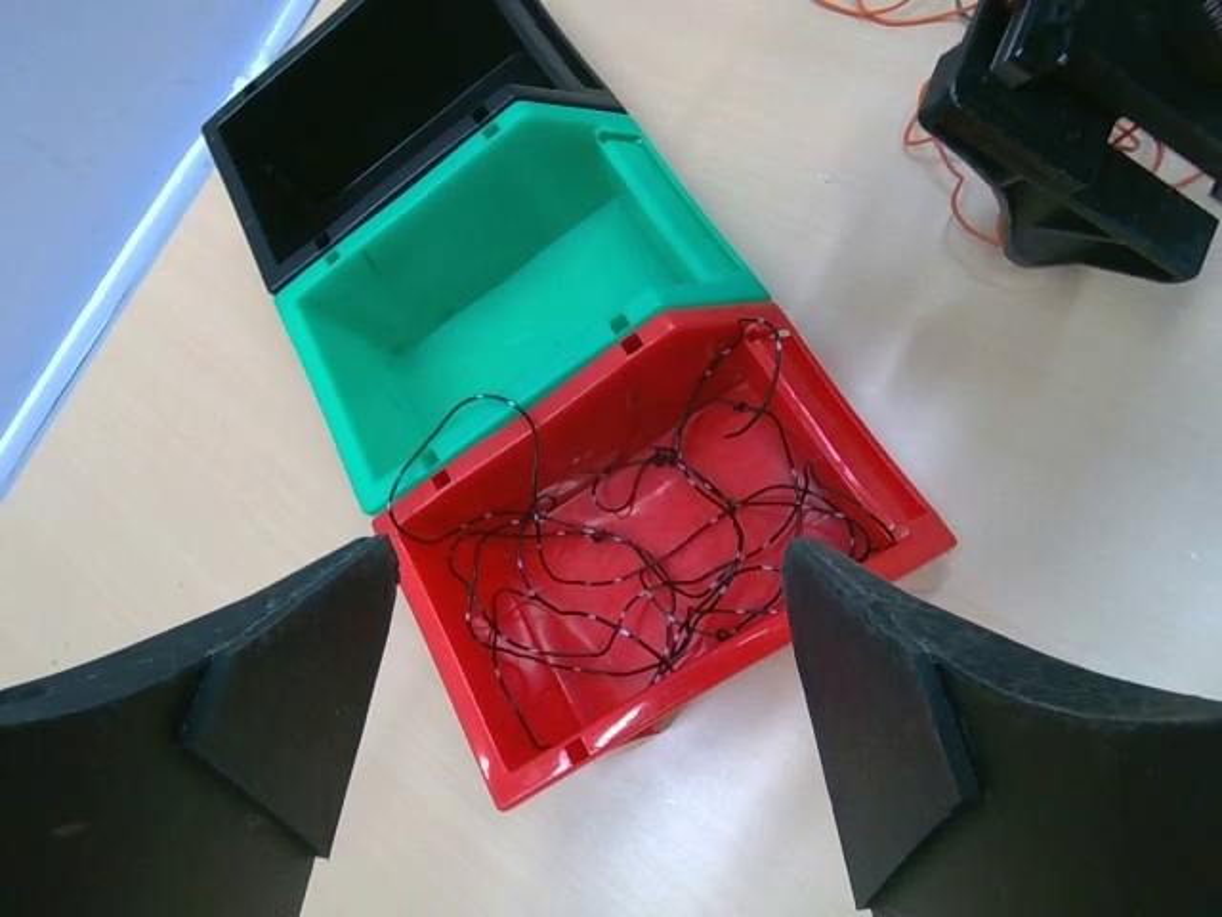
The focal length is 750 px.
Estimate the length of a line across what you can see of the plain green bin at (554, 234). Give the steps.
Real size: about 17.4 cm
Edges: (312, 381), (677, 181)
Size in the image = sqrt((677 - 312)^2 + (381 - 181)^2) = 416 px
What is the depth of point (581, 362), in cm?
26.5
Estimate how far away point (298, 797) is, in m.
0.106
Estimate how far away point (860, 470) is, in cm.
26.2
